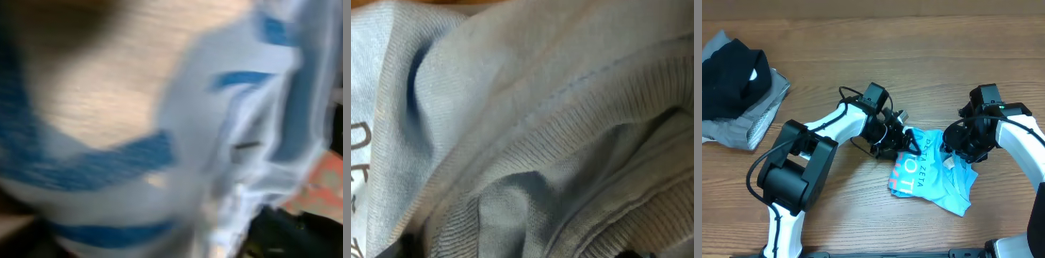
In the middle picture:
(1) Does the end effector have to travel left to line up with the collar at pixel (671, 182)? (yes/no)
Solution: No.
